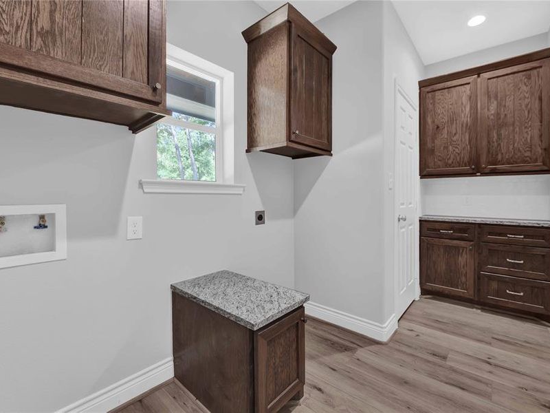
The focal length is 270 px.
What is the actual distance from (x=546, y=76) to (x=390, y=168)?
74.7 inches

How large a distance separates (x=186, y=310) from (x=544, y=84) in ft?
12.3

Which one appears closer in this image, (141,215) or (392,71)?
(141,215)

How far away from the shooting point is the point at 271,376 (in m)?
1.36

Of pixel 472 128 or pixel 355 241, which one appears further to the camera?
pixel 472 128

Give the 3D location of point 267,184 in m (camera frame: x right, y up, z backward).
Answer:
(-0.06, 0.19, -2.45)

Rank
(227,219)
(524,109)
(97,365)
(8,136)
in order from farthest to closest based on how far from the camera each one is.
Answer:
1. (524,109)
2. (227,219)
3. (97,365)
4. (8,136)

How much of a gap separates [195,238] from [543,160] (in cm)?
333

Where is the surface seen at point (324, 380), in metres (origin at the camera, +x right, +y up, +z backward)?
(0.32, -1.11, -1.74)

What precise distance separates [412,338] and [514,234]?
1.51 m

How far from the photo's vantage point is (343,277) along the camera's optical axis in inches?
96.2

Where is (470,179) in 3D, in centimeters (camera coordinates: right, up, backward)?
(240, 33, -334)

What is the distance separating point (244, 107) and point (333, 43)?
1068 millimetres

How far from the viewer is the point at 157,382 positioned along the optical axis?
168cm

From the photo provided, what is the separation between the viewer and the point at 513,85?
2.78 metres

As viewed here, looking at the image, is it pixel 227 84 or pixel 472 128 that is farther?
pixel 472 128

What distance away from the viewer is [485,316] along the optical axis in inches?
105

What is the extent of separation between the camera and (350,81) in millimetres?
2347

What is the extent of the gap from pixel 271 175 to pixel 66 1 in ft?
5.59

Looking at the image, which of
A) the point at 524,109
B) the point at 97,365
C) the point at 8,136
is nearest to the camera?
the point at 8,136

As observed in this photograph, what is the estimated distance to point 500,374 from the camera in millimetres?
1788

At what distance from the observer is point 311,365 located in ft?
6.23

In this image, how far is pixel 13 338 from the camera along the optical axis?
120 centimetres
